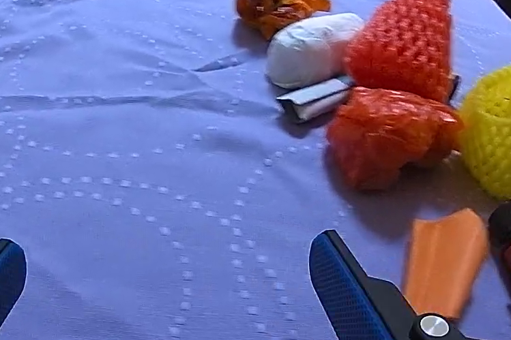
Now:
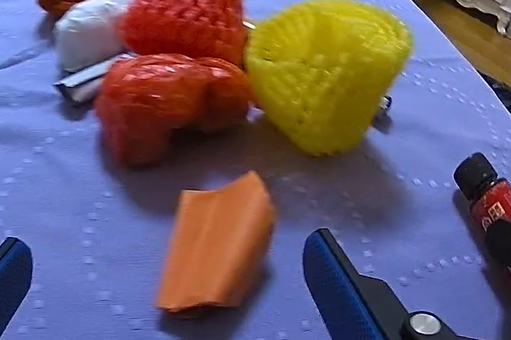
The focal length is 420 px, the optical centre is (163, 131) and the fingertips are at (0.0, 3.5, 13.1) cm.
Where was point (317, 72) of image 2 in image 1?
out of view
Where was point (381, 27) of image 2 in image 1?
out of view
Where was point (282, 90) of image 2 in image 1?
[495, 141]
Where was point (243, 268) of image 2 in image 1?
[465, 294]
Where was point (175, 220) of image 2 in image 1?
[410, 246]
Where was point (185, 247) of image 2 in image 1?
[419, 272]
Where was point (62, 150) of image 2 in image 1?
[292, 166]
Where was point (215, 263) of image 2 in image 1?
[447, 288]
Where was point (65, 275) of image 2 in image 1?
[310, 289]
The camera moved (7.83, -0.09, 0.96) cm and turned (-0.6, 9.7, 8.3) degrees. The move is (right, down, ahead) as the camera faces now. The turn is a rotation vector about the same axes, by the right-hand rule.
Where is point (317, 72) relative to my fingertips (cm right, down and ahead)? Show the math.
Same point in image 1: out of view, so can't triangulate
Estimated depth ≈ 15.7 cm
Right of the camera ≈ 6.1 cm
Down from the camera ≈ -2.3 cm
Offset = (right, down, depth) - fingertips = (6.1, -2.3, 15.7) - (0.0, 3.5, 13.1) = (6.1, -5.8, 2.6) cm
Between the fingers? no
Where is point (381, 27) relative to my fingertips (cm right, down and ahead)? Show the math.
Same point in image 1: out of view, so can't triangulate
Estimated depth ≈ 15.6 cm
Right of the camera ≈ 9.2 cm
Down from the camera ≈ -4.4 cm
Offset = (right, down, depth) - fingertips = (9.2, -4.4, 15.6) - (0.0, 3.5, 13.1) = (9.2, -7.9, 2.5) cm
Between the fingers? no
